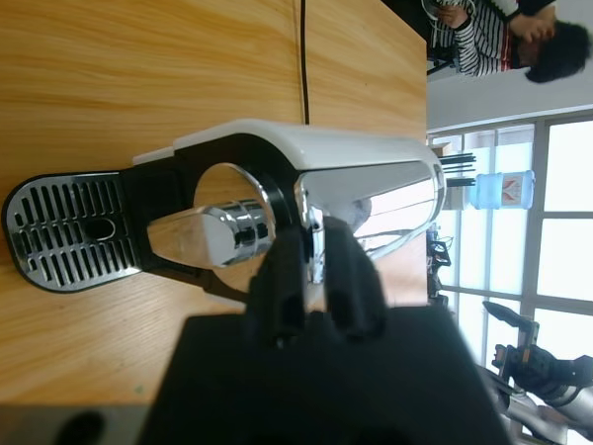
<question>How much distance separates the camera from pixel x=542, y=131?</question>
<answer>189.7 cm.</answer>
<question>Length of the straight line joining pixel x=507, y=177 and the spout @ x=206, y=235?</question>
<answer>I'd say 234.3 cm.</answer>
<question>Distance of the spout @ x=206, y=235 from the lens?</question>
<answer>About 12.9 cm from the camera.</answer>
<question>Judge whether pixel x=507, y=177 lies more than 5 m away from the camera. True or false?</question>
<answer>false</answer>
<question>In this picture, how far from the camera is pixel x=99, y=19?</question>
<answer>Around 24.8 cm.</answer>
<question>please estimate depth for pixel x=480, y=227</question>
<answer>Around 221.6 cm.</answer>
